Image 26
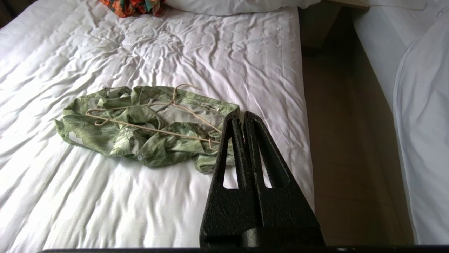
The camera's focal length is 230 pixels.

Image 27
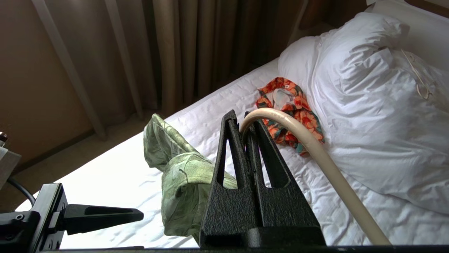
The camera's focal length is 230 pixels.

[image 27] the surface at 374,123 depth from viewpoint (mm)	839
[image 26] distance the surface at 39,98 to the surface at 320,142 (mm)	1380
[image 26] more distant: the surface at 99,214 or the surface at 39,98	surface at 39,98
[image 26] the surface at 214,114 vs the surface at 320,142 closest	surface at 214,114
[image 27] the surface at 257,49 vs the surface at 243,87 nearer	surface at 243,87
